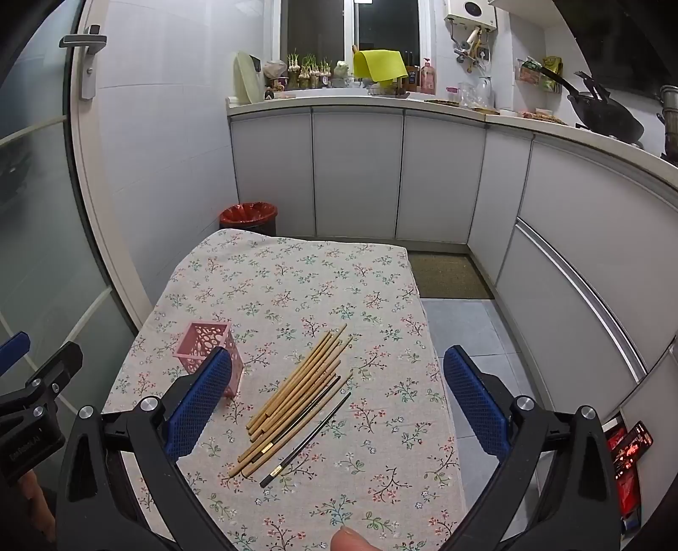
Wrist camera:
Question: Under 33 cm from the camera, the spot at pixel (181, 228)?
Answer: Nope.

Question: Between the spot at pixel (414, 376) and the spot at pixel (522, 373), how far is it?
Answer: 62.9 cm.

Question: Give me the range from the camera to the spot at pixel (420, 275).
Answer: 120.3 cm.

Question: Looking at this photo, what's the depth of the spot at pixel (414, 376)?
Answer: 40.3 cm.

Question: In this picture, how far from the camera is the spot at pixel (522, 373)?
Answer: 71.0 cm.

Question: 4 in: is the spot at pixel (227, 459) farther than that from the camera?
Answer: Yep.

